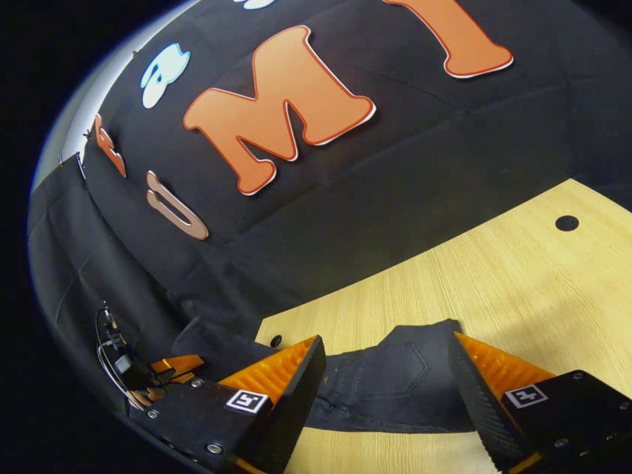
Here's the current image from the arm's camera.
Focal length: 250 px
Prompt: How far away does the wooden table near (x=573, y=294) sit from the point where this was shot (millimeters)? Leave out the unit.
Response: 194

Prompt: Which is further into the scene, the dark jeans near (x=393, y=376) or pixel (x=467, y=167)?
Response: pixel (x=467, y=167)

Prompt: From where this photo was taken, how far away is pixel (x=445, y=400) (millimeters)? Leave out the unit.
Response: 217

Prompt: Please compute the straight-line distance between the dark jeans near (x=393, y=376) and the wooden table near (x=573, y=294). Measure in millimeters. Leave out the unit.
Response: 328

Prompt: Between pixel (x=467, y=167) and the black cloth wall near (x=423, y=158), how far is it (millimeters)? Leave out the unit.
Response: 100

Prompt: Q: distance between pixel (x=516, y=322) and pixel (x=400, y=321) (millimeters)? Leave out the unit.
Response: 237

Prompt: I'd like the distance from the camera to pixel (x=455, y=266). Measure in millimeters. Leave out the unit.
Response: 453

